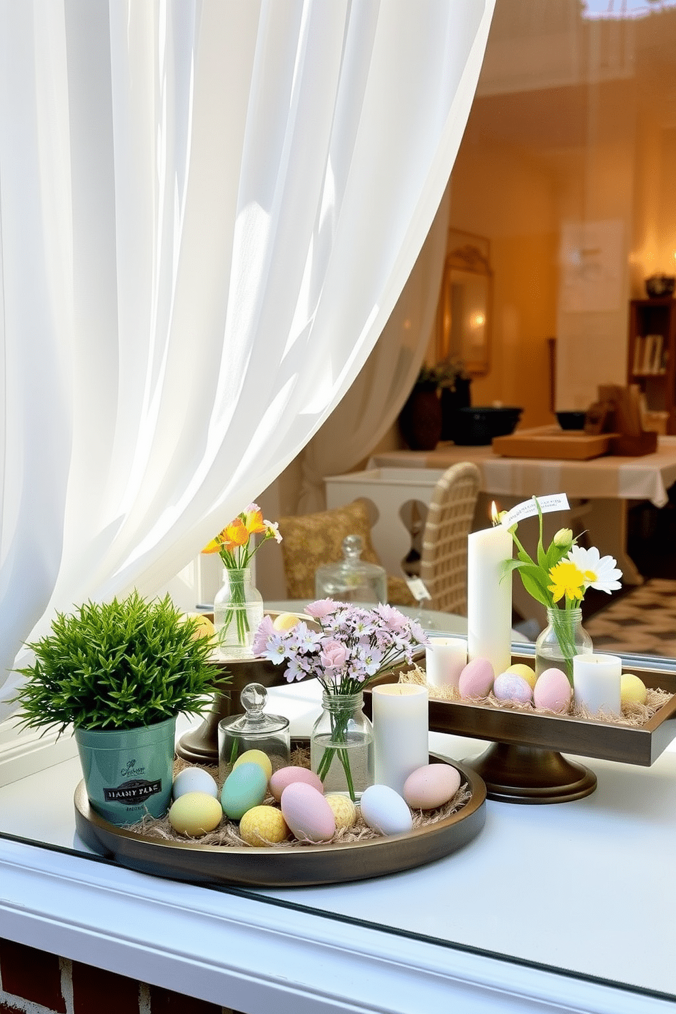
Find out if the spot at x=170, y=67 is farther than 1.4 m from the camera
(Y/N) Y.
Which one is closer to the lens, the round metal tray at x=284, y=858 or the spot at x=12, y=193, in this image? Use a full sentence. Of the round metal tray at x=284, y=858 and the spot at x=12, y=193, the shallower in depth is the round metal tray at x=284, y=858.
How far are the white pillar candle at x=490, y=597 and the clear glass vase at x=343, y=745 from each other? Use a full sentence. The clear glass vase at x=343, y=745 lies at a distance from the white pillar candle at x=490, y=597 of about 0.31 m.
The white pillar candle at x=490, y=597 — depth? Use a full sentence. Measured from the camera, the white pillar candle at x=490, y=597 is 1.94 m away.
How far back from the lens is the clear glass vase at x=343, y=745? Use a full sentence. The distance between the camera and the clear glass vase at x=343, y=745 comes out to 1.75 m.
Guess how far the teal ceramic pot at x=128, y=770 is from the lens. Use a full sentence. The teal ceramic pot at x=128, y=770 appears at a camera distance of 1.69 m.
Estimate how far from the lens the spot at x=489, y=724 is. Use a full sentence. In this image, the depth of the spot at x=489, y=724 is roughly 1.82 m.
